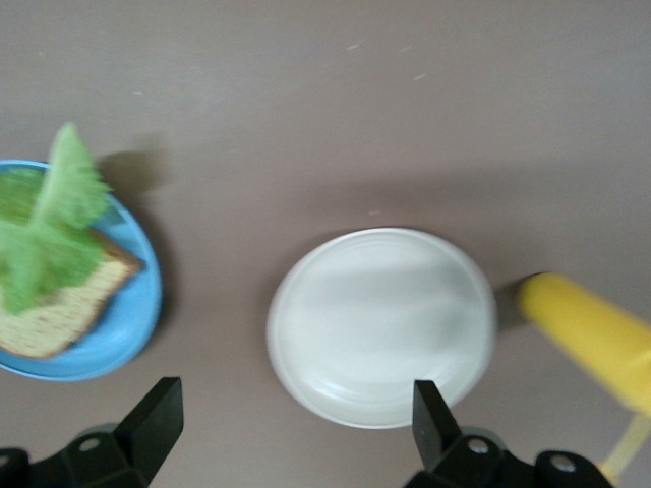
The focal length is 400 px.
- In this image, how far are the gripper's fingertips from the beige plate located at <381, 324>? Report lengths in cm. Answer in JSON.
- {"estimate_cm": 20.5}
